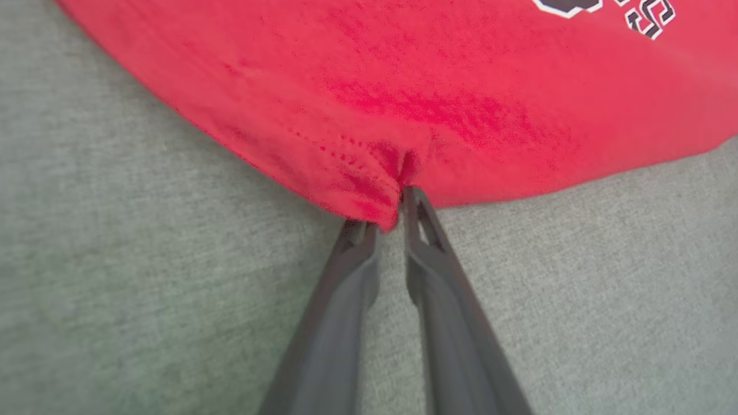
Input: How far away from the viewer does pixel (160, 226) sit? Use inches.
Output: Roughly 4.0 inches from the viewpoint.
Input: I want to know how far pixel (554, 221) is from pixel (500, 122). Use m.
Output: approx 0.047 meters
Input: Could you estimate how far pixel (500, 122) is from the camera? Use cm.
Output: Close to 13.3 centimeters.
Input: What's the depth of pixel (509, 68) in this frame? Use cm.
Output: 14.0 centimeters from the camera.
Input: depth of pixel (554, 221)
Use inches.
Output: Maybe 5.6 inches.
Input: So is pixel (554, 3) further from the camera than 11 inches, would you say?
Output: no
